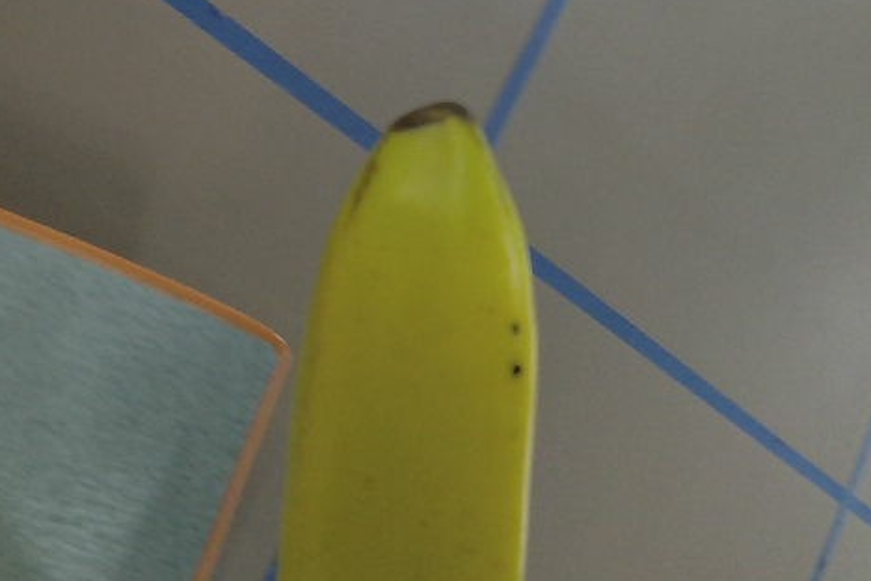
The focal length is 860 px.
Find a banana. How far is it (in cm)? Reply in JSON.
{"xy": [414, 418], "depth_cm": 13.1}
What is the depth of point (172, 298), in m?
0.25
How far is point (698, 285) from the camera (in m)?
0.41
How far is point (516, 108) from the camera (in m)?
0.36
